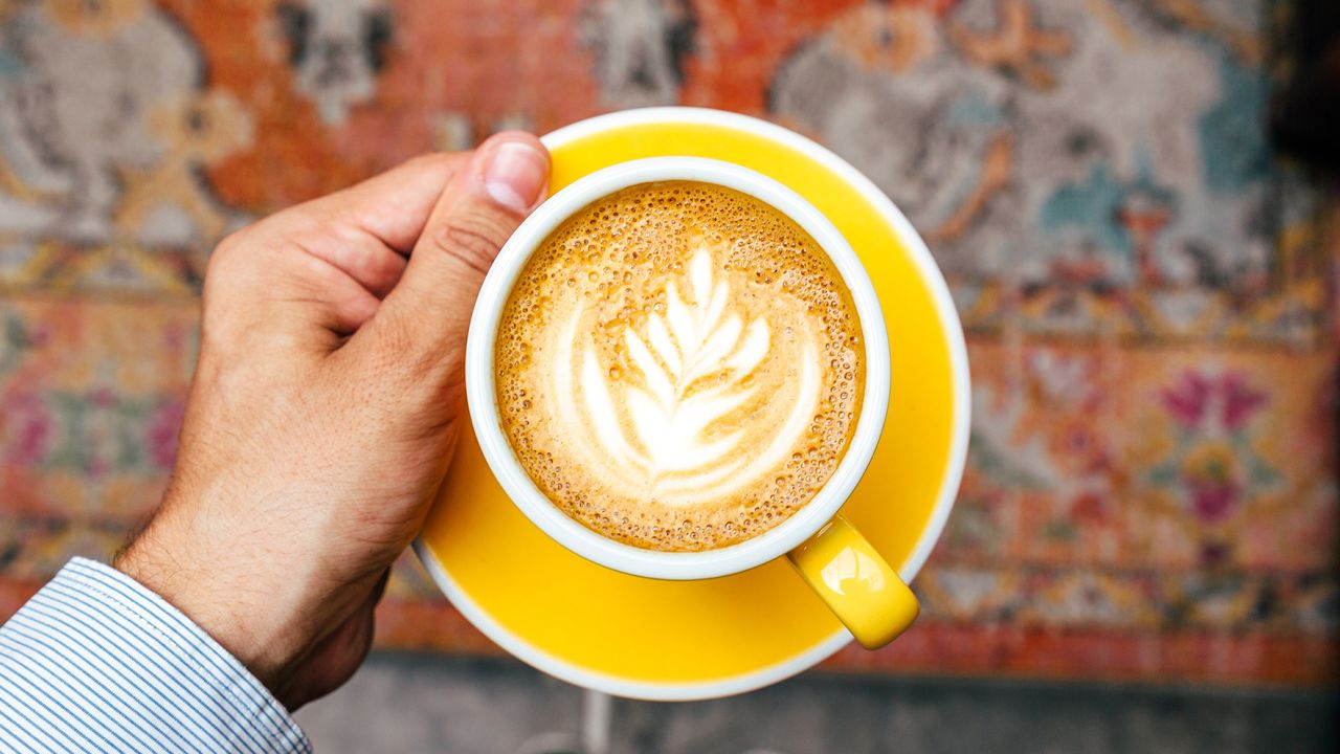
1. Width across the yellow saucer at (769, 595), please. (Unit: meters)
0.147m.
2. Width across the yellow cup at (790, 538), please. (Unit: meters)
0.087m.
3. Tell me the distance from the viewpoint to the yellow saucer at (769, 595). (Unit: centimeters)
31.0cm.
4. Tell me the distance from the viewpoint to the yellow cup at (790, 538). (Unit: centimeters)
25.5cm.
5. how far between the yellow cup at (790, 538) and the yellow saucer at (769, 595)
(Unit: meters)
0.059m.
